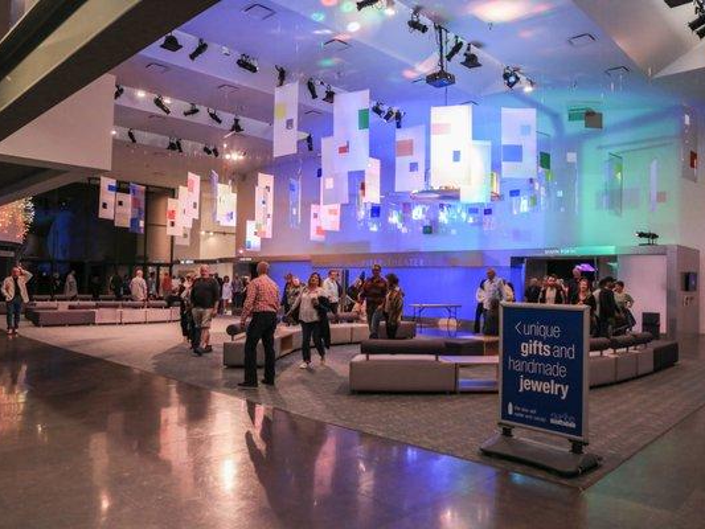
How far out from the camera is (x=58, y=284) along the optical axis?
25624 millimetres

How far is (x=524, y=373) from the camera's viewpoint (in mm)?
4568

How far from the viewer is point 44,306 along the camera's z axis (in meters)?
16.5

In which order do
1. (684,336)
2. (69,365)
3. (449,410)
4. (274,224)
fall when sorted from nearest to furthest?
(449,410), (69,365), (684,336), (274,224)

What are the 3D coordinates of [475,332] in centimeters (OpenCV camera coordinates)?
(321, 177, 1451)

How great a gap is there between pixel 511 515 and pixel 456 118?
795 centimetres

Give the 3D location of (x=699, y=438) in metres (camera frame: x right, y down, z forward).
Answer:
(3.13, 1.57, 5.04)

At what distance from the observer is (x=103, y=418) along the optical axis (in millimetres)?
5378

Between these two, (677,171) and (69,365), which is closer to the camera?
(69,365)

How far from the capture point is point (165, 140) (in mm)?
19320

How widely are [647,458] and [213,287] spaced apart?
7232 millimetres

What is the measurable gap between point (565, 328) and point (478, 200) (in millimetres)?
7698

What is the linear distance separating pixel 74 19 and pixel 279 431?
141 inches

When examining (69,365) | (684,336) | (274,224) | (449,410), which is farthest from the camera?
(274,224)

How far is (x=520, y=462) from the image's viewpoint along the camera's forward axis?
13.9ft

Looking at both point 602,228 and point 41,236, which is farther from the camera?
point 41,236

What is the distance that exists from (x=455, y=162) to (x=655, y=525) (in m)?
7.59

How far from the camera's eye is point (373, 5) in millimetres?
9837

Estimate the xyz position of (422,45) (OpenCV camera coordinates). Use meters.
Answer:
(1.48, -4.61, 11.72)

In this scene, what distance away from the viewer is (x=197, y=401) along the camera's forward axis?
6.19 metres

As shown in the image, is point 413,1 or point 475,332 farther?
point 475,332

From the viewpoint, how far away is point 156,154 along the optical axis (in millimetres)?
20318

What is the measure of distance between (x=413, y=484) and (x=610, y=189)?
13.5 m
